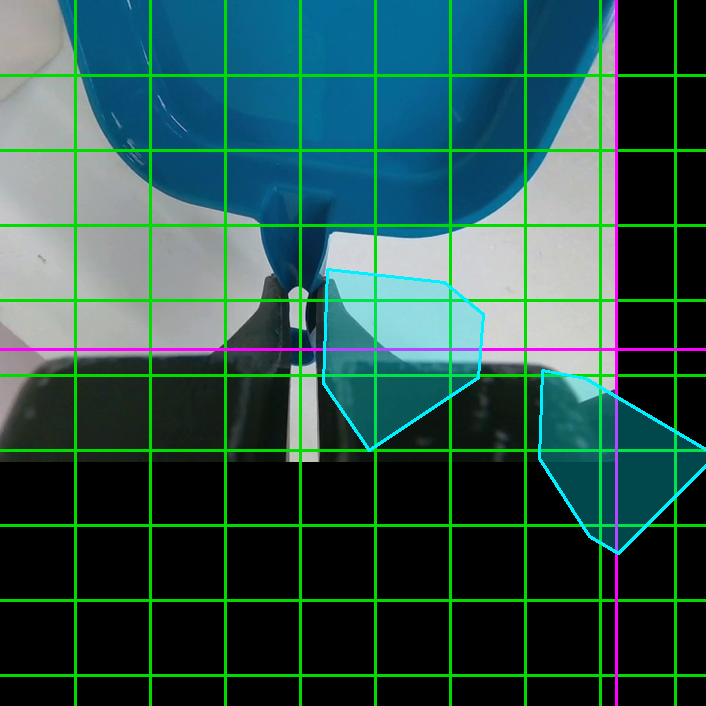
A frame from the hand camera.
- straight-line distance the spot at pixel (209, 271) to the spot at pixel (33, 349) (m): 0.218
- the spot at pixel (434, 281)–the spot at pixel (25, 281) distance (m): 0.321
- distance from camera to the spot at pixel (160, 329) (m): 0.294
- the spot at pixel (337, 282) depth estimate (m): 0.241
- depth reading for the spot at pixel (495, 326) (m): 0.231
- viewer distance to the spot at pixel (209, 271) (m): 0.261
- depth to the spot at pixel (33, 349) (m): 0.343
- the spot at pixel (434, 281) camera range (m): 0.228
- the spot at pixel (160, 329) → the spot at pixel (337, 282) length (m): 0.152
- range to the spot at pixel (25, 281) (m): 0.306
